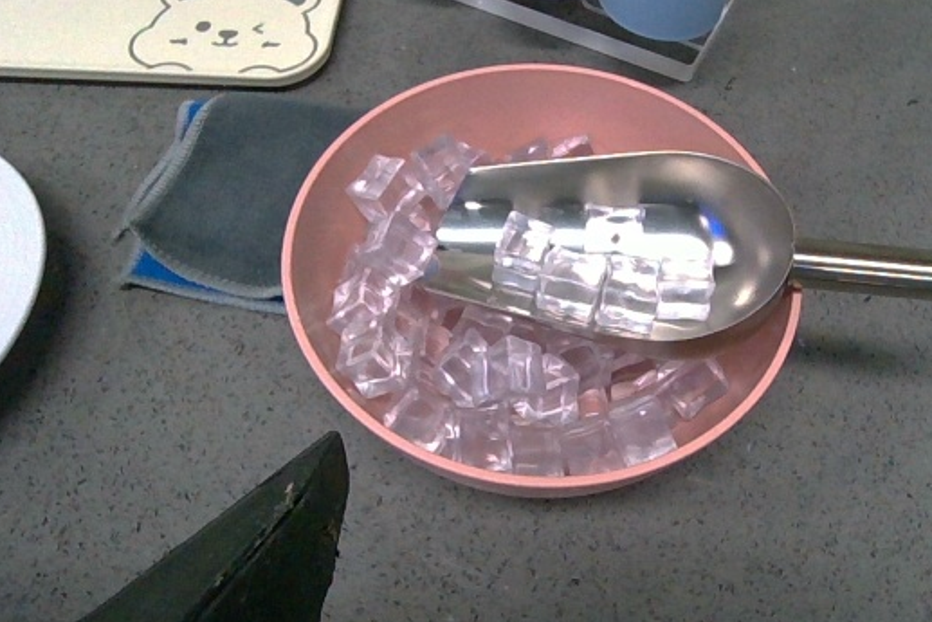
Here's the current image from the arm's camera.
What direction, left or right, puts the gripper in line with the plate at (18, 226)?
Options: right | left
left
Along the gripper's forward direction, how far do the fingertips have left to the plate at (18, 226)?
Options: 15 centimetres | 23 centimetres | 10 centimetres | 6 centimetres
23 centimetres
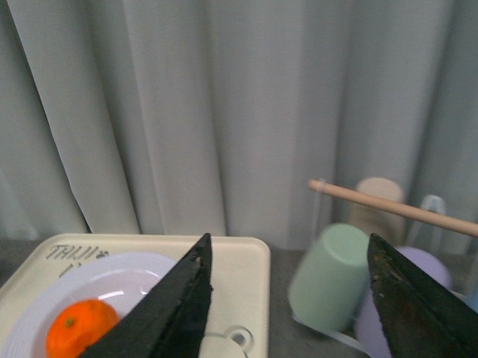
What direction, left or right, puts the gripper in line with the orange at (84, 321)?
Options: right | left
left
Along the gripper's forward direction, how far do the fingertips have left to the orange at (84, 321)?
Options: 15 centimetres | 7 centimetres
15 centimetres
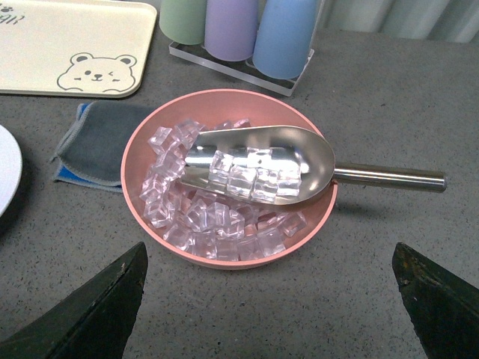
What direction, left or right, puts the gripper in line with the plate at (10, 155)?
Options: left | right
left
Along the gripper's forward direction, how far do the fingertips have left to the plate at (10, 155)?
Options: 71 centimetres | 126 centimetres | 40 centimetres | 23 centimetres
23 centimetres
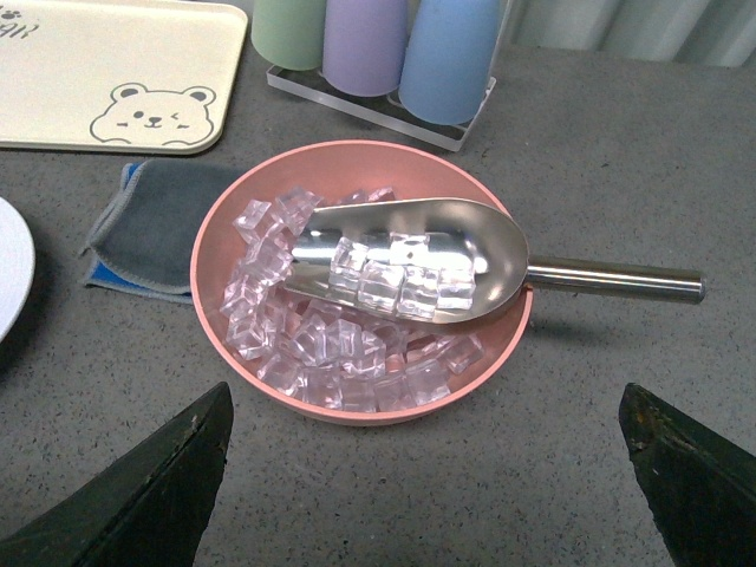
What direction, left or right, puts the gripper in line with the plate at (17, 245)?
Options: left | right
left
Along the gripper's forward direction, how far do the fingertips have left to the plate at (17, 245)?
Options: 23 centimetres | 13 centimetres
23 centimetres
